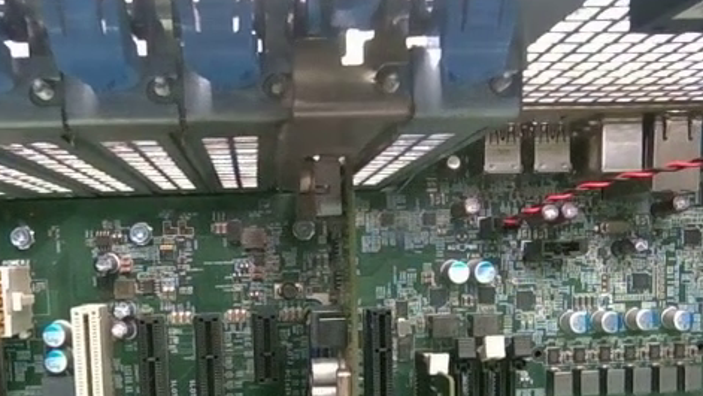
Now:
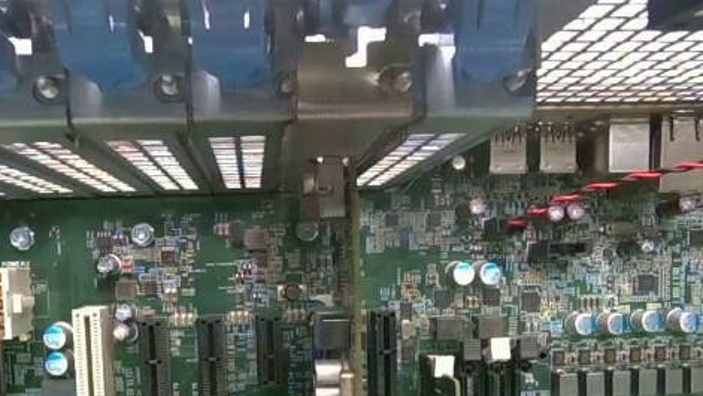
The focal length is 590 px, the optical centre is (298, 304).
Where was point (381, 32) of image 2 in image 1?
[369, 34]
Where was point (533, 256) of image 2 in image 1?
[528, 255]
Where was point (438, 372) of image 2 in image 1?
[433, 370]
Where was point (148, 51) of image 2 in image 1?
[141, 54]
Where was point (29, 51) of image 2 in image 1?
[25, 54]
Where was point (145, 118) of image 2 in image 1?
[139, 119]
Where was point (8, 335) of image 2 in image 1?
[8, 333]
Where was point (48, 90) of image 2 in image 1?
[44, 92]
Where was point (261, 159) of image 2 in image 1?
[256, 158]
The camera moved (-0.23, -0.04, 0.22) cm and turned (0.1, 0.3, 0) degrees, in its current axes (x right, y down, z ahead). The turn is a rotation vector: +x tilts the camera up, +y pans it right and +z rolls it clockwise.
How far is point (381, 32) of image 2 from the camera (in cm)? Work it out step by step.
In image 1: (369, 34)
Lens distortion: small
Without the rotation = (369, 34) rotated by (-0.1, -0.3, 0) degrees = (366, 35)
Disparity in x = 366 - 381 = -15 px
Pixels from centre = 366 - 298 = 68 px
Depth = (focal length * move right - pixels from centre * move ahead) / disparity = (590 * (-0.23) - 68 * 0.22) / (-15) = (-135.7 - 14.96) / (-15) = -150.66 / (-15) = 10.0 cm
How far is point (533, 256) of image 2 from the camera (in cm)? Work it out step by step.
In image 1: (528, 255)
Lens distortion: small
Without the rotation = (528, 255) rotated by (-0.1, -0.3, 0) degrees = (524, 256)
Disparity in x = 524 - 533 = -9 px, too small to triangulate
Depth ~ 22.0 cm
